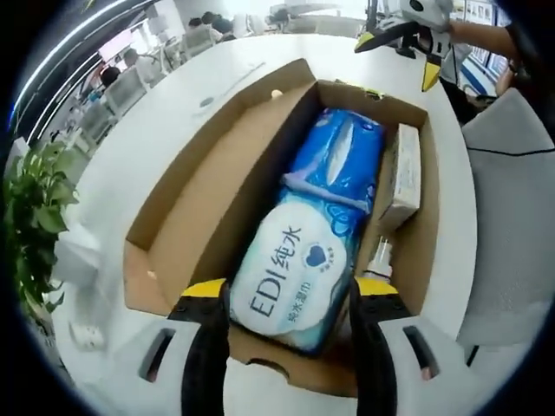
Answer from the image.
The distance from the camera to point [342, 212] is 0.156 m.
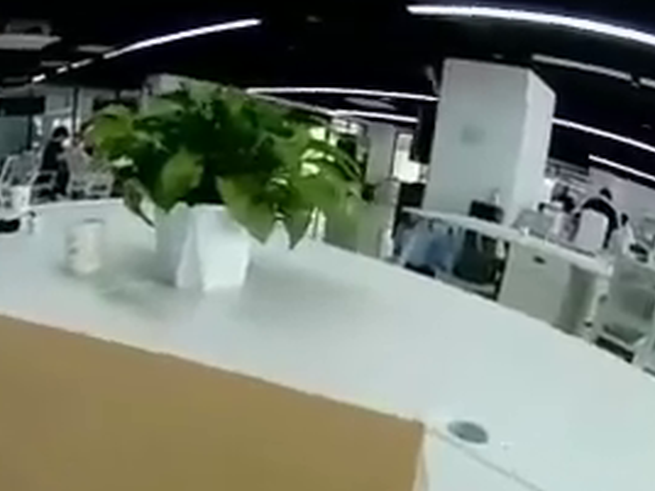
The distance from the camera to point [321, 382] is 0.482 m.
